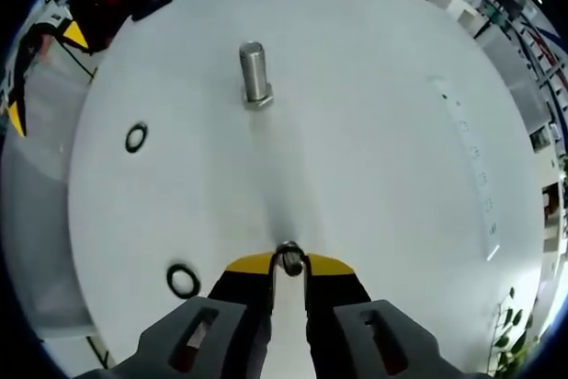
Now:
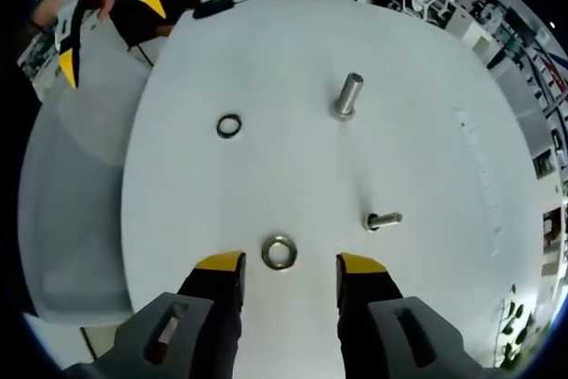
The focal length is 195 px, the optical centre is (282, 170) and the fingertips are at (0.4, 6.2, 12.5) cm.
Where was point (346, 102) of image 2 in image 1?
[254, 84]
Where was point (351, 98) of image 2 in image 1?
[257, 77]
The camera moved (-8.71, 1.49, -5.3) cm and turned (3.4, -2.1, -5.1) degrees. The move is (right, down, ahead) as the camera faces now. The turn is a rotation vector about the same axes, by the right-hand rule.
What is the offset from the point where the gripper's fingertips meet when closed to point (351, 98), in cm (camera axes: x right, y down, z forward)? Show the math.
Match in image 1: (257, 77)
Lens distortion: too large to triangulate
Depth by eye ≈ 20.3 cm
Right of the camera ≈ 7.8 cm
Down from the camera ≈ -8.2 cm
Offset = (right, down, depth) - fingertips = (7.8, -8.2, 20.3) - (0.4, 6.2, 12.5) = (7.4, -14.4, 7.8) cm
Would closing now pinch that exact spot? no
